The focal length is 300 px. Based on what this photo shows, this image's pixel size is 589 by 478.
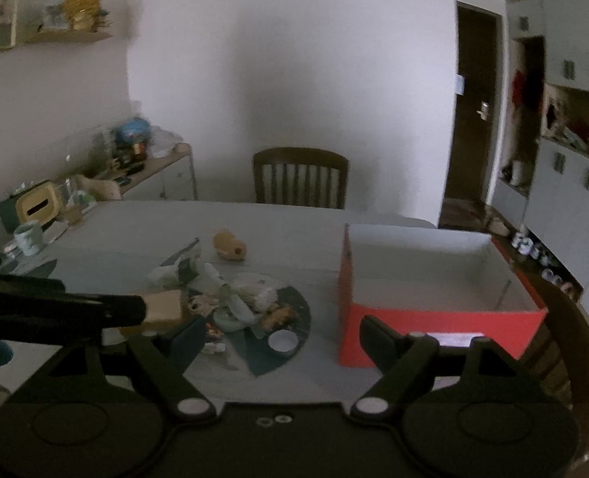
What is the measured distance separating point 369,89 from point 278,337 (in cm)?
119.2

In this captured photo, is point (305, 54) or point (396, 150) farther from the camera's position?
point (396, 150)

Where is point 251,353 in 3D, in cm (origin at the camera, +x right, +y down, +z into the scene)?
(-5.7, 15.3, 38.2)

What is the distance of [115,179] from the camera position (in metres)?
1.007

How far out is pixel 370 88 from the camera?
120.5 cm

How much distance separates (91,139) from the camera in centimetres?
100.7

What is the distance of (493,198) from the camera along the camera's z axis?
8.655 ft

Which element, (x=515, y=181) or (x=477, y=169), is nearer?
(x=515, y=181)

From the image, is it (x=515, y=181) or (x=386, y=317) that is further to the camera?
(x=515, y=181)

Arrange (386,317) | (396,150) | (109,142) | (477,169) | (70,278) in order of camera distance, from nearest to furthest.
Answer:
(386,317) → (70,278) → (109,142) → (396,150) → (477,169)

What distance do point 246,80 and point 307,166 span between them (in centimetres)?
50.0

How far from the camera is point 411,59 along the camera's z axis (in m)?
1.109

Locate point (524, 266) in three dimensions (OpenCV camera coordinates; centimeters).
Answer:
(180.6, 19.7, 187.2)

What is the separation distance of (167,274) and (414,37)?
135.1cm

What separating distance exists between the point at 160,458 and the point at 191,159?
154.2 cm

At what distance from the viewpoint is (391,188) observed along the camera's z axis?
1414 millimetres

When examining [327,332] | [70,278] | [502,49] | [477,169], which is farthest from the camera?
[477,169]

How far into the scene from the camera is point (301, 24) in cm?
109.6

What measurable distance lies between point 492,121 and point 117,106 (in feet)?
10.409

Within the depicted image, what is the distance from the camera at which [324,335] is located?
41.6 centimetres

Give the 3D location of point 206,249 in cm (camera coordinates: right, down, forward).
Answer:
(-18.7, 2.1, 62.7)

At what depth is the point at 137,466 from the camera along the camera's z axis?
0.034 m

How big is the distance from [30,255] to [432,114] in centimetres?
160.9
